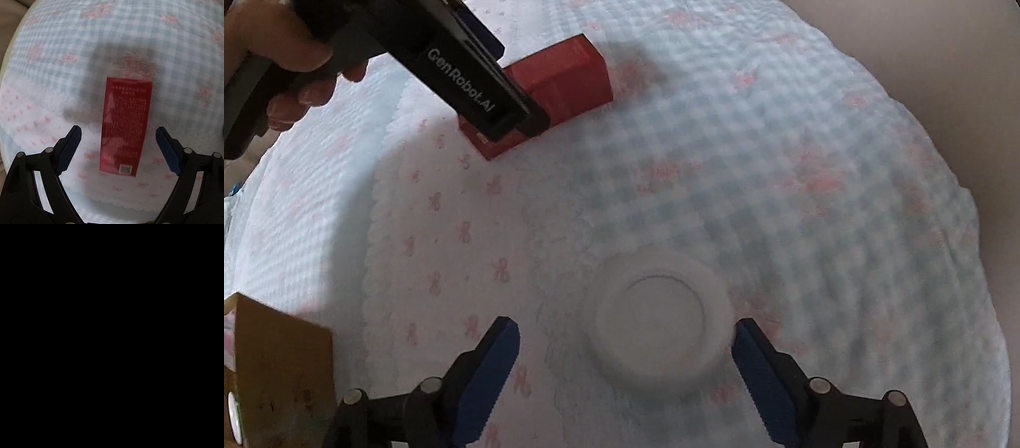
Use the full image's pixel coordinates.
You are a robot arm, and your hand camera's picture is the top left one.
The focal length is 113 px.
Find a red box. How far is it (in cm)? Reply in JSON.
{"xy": [125, 127], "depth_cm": 10.3}
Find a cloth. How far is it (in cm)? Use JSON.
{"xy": [155, 31], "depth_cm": 12.6}
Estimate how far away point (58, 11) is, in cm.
15.0
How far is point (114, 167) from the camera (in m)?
0.107
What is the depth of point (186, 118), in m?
0.127
